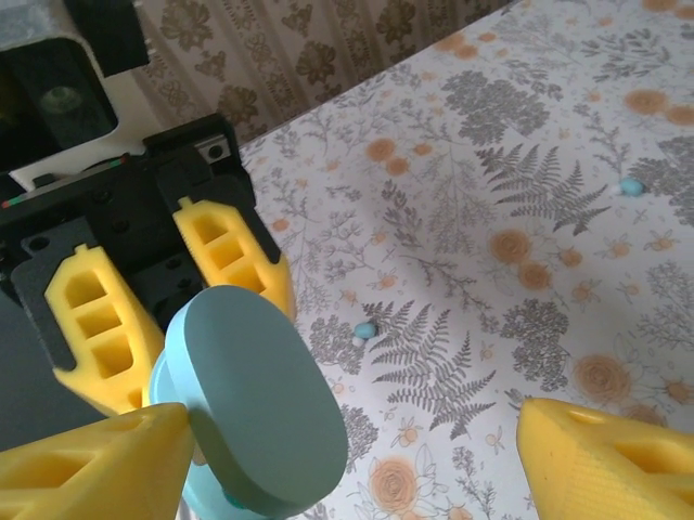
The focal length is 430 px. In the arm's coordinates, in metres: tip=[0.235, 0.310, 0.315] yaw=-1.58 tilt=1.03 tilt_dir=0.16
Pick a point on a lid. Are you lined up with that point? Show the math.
Lid: pixel (255, 406)
Going straight down, the gripper lands at: (454, 498)
Error right in the image ≈ -0.025 m
Error up in the image ≈ 0.005 m
Image right, in the arm's axes = (cos(yaw), sin(yaw)) = (cos(-1.58), sin(-1.58)) = (-0.009, -1.000)
Image up, in the arm's axes = (-sin(yaw), cos(yaw)) = (1.000, -0.009)
Move = error right · image right + error up · image up = -0.025 · (-0.009, -1.000) + 0.005 · (1.000, -0.009) = (0.005, 0.025) m
Target = tip + move = (0.235, 0.310) + (0.005, 0.025) = (0.240, 0.335) m
Length of the move = √(0.005² + 0.025²) = 0.025 m
Lined up (within 0.02 m)? 0.025 ≥ 0.02, so no
